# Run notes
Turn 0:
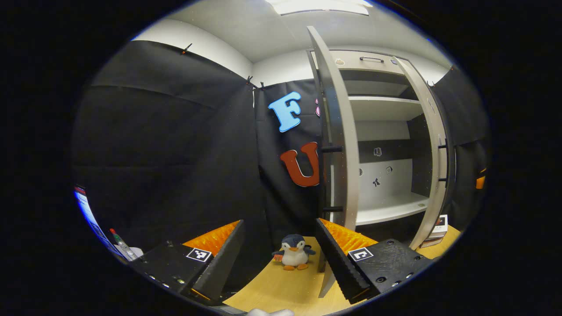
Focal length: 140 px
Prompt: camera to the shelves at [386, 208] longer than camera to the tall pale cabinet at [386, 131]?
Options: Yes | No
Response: No

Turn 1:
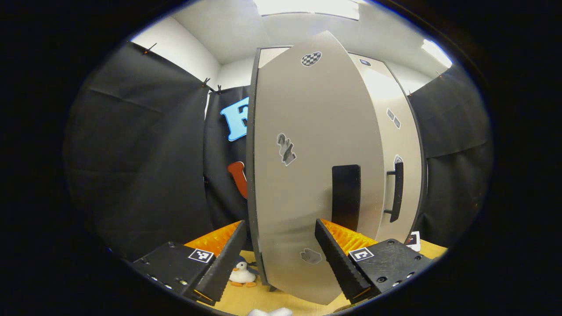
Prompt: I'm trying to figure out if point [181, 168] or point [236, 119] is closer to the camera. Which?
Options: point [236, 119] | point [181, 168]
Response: point [181, 168]

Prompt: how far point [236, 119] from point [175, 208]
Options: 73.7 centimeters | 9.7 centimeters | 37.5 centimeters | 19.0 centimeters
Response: 73.7 centimeters

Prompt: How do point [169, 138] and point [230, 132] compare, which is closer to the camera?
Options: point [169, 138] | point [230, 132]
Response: point [169, 138]

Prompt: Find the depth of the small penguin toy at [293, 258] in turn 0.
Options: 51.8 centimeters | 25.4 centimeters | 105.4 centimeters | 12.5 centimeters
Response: 51.8 centimeters

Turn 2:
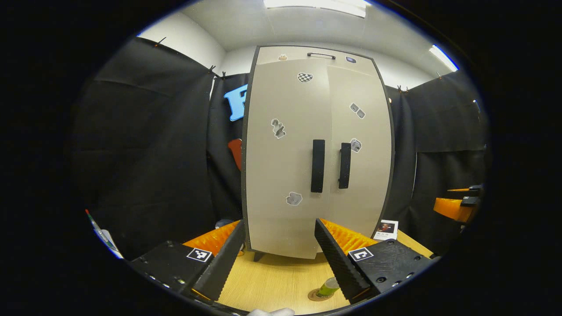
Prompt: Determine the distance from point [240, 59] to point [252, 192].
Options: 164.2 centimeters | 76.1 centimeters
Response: 164.2 centimeters

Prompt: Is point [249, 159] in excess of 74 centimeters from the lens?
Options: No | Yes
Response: No

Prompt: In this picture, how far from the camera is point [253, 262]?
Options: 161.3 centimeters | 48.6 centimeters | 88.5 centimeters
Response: 48.6 centimeters

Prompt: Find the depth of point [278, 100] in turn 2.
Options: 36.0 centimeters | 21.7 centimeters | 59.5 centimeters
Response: 36.0 centimeters

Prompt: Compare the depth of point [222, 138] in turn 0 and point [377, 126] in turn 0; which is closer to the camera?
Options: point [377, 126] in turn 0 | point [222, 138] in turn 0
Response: point [377, 126] in turn 0

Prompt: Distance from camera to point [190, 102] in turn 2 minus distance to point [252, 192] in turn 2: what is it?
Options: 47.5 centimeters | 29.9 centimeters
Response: 29.9 centimeters

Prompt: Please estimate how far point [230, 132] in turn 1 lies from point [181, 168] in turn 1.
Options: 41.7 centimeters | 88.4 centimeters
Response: 41.7 centimeters

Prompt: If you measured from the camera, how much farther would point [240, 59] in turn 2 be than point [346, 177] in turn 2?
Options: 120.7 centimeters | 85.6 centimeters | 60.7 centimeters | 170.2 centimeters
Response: 85.6 centimeters

